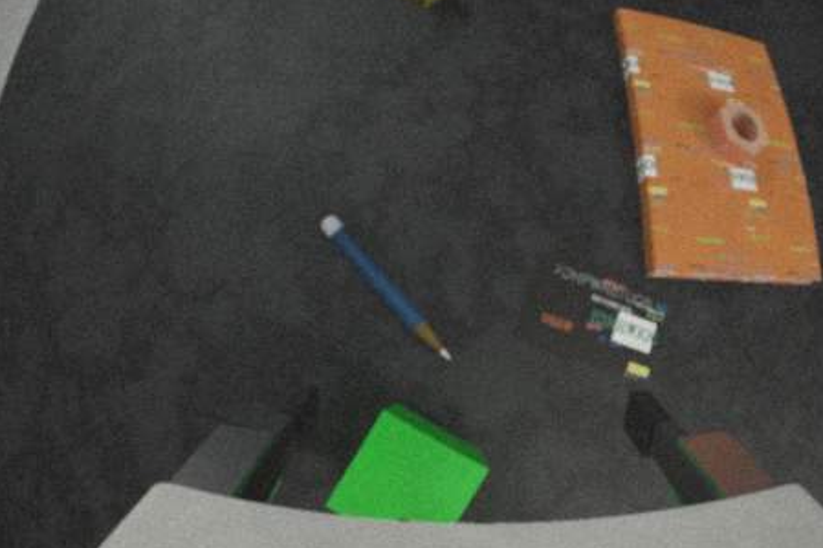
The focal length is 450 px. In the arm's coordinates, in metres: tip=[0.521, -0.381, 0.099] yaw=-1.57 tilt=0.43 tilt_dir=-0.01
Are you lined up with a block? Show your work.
Block: at (409, 471)
Where the gripper would land: (464, 398)
Error right in the image ≈ -0.025 m
Error up in the image ≈ -0.032 m
Image right, in the arm's axes = (cos(yaw), sin(yaw)) = (cos(-1.57), sin(-1.57)) = (0.001, -1.000)
Image up, in the arm's axes = (-sin(yaw), cos(yaw)) = (1.000, 0.001)
Move = error right × image right + error up × image up = -0.025 × (0.001, -1.000) + (-0.032) × (1.000, 0.001) = (-0.032, 0.025) m
Goal = tip + move = (0.521, -0.381) + (-0.032, 0.025) = (0.489, -0.356) m
Distance to move = √((-0.032)² + 0.025²) = 0.041 m
Lined up (within 0.02 m)? 0.041 ≥ 0.02, so no
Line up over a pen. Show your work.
Pen: at (380, 283)
Where the gripper would land: (464, 398)
Error right in the image ≈ -0.048 m
Error up in the image ≈ 0.062 m
Image right, in the arm's axes = (cos(yaw), sin(yaw)) = (cos(-1.57), sin(-1.57)) = (0.001, -1.000)
Image up, in the arm's axes = (-sin(yaw), cos(yaw)) = (1.000, 0.001)
Move = error right × image right + error up × image up = -0.048 × (0.001, -1.000) + 0.062 × (1.000, 0.001) = (0.062, 0.048) m
Goal = tip + move = (0.521, -0.381) + (0.062, 0.048) = (0.583, -0.333) m
Distance to move = √(0.062² + 0.048²) = 0.078 m
Lined up already (within 0.02 m)? 0.078 ≥ 0.02, so no
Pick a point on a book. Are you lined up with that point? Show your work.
Book: at (695, 182)
Where the gripper would land: (464, 398)
Error right in the image ≈ 0.151 m
Error up in the image ≈ 0.134 m
Image right, in the arm's axes = (cos(yaw), sin(yaw)) = (cos(-1.57), sin(-1.57)) = (0.001, -1.000)
Image up, in the arm's axes = (-sin(yaw), cos(yaw)) = (1.000, 0.001)
Move = error right × image right + error up × image up = 0.151 × (0.001, -1.000) + 0.134 × (1.000, 0.001) = (0.134, -0.151) m
Goal = tip + move = (0.521, -0.381) + (0.134, -0.151) = (0.655, -0.532) m
Distance to move = √(0.134² + (-0.151)²) = 0.202 m
Lined up (within 0.02 m)? 0.202 ≥ 0.02, so no
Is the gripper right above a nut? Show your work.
Nut: at (745, 127)
Where the gripper would land: (464, 398)
Error right in the image ≈ 0.200 m
Error up in the image ≈ 0.179 m
Image right, in the arm's axes = (cos(yaw), sin(yaw)) = (cos(-1.57), sin(-1.57)) = (0.001, -1.000)
Image up, in the arm's axes = (-sin(yaw), cos(yaw)) = (1.000, 0.001)
Move = error right × image right + error up × image up = 0.200 × (0.001, -1.000) + 0.179 × (1.000, 0.001) = (0.179, -0.200) m
Goal = tip + move = (0.521, -0.381) + (0.179, -0.200) = (0.700, -0.581) m
Distance to move = √(0.179² + (-0.200)²) = 0.268 m
Lined up (within 0.02 m)? 0.268 ≥ 0.02, so no
